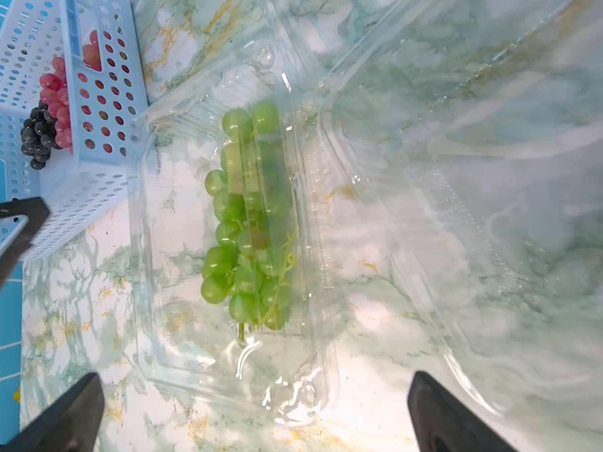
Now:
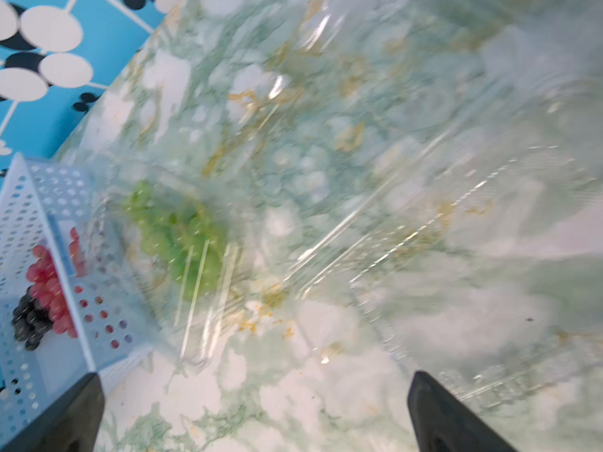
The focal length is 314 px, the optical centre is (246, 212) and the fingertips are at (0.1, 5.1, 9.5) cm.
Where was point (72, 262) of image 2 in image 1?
[83, 63]
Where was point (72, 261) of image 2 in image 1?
[83, 62]
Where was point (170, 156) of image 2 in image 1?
out of view
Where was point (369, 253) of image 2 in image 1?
[431, 75]
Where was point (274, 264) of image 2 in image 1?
[304, 88]
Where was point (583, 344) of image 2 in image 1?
out of view
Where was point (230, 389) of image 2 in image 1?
[215, 229]
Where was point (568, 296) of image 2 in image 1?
out of view
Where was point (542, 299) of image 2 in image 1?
out of view
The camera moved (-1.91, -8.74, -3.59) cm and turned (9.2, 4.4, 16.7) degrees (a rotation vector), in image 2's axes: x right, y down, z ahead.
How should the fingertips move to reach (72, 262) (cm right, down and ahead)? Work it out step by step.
In image 1: (83, 63)
Lens distortion: small, but non-square pixels can throw off triangulation
Estimated depth ≈ 30.3 cm
Right of the camera ≈ -17.0 cm
Down from the camera ≈ 4.6 cm
Offset = (right, down, depth) − fingertips = (-17.0, 4.6, 30.3) − (0.1, 5.1, 9.5) = (-17.1, -0.5, 20.8) cm
Between the fingers? no
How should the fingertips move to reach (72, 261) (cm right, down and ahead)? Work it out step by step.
In image 1: (83, 62)
Lens distortion: small, but non-square pixels can throw off triangulation
Estimated depth ≈ 30.4 cm
Right of the camera ≈ -17.0 cm
Down from the camera ≈ 4.5 cm
Offset = (right, down, depth) − fingertips = (-17.0, 4.5, 30.4) − (0.1, 5.1, 9.5) = (-17.1, -0.6, 20.9) cm
Between the fingers? no
